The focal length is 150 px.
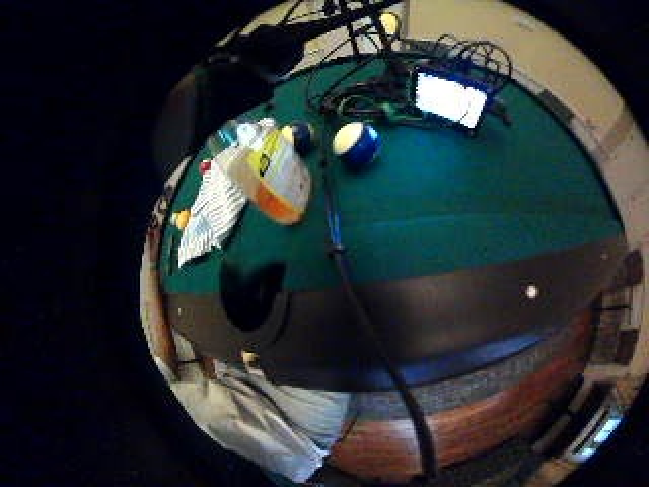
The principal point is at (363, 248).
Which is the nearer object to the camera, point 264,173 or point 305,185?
point 264,173

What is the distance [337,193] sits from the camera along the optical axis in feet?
0.638

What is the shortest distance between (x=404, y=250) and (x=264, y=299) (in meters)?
0.184

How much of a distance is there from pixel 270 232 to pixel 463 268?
0.248 metres

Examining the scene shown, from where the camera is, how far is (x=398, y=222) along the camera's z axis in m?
0.171

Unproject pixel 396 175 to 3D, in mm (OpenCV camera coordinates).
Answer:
(44, -96, 187)

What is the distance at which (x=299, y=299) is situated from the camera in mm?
165

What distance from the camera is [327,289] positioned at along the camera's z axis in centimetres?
16.3

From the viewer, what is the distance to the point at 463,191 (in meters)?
0.167

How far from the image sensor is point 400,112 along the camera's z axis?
216 millimetres

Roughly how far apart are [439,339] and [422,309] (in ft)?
0.118

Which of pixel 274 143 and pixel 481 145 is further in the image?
pixel 481 145

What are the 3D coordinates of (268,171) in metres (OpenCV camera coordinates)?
(-0.088, -0.073, 0.119)

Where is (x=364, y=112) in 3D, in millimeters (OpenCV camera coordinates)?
(2, -218, 192)

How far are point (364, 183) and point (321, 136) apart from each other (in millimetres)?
152

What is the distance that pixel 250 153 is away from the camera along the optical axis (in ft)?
0.307

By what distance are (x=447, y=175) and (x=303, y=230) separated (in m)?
0.204

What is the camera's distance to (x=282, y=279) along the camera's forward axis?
17.6 cm

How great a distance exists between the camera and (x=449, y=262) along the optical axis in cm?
14.9

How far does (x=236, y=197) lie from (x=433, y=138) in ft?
1.139
